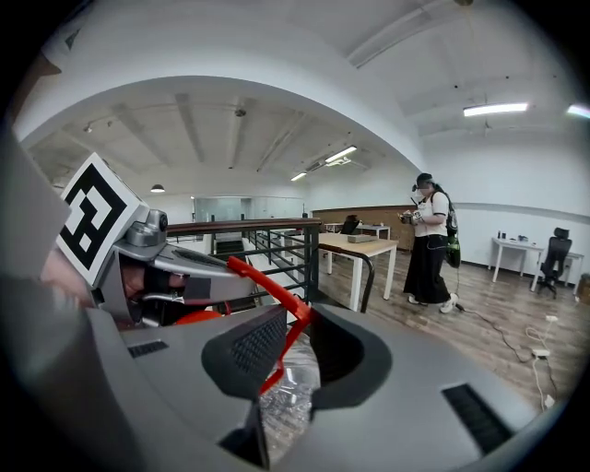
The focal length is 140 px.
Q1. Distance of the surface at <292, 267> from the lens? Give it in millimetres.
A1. 1166 millimetres

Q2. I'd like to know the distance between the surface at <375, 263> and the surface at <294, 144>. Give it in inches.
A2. 160.9 inches

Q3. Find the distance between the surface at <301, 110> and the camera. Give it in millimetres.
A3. 1126 millimetres

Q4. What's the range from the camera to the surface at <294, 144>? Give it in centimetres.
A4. 390.1 centimetres

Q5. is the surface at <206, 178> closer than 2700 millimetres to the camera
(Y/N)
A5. N

